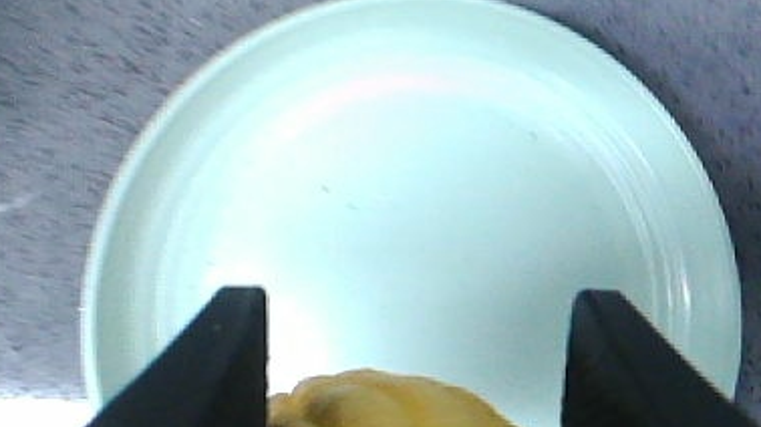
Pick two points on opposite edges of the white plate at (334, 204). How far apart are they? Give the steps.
Actual size ≈ 19.1 cm
Endpoints: (116, 180), (732, 248)
Size in the image = √((732 − 116)² + (248 − 180)²) = 620 px
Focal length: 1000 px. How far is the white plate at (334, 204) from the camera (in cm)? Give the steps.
Depth = focal length × actual size / size in the image = 1000 × 19.1 / 620 = 30.8 cm
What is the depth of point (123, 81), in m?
0.342
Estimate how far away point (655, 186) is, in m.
0.320
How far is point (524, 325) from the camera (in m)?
0.326
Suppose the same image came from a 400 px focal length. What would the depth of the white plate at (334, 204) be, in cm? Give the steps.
Depth = focal length × actual size / size in the image = 400 × 19.1 / 620 = 12.3 cm
